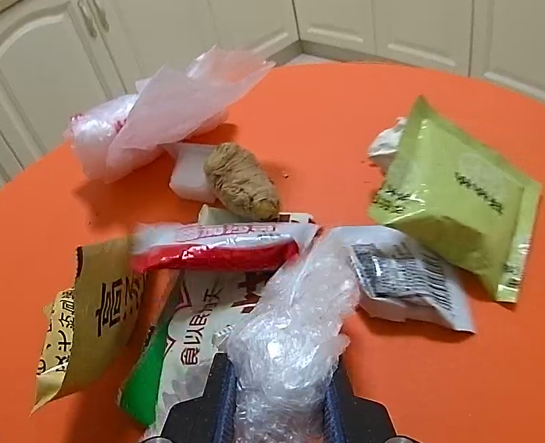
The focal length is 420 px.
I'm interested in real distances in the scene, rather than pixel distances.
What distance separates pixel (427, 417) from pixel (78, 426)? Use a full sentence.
The straight-line distance between pixel (427, 417) and pixel (78, 426) is 5.4 inches.

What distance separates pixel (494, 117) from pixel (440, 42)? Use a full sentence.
The straight-line distance between pixel (494, 117) and pixel (440, 42) is 50.6 inches.

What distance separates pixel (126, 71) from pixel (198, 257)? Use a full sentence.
The straight-line distance between pixel (126, 71) and pixel (198, 257) is 51.1 inches.

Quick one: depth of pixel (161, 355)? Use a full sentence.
The camera depth at pixel (161, 355) is 5.7 inches.

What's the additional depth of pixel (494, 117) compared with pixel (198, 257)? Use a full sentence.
From the viewpoint, pixel (494, 117) is farther than pixel (198, 257) by approximately 3.5 inches.

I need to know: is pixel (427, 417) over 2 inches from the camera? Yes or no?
Yes.

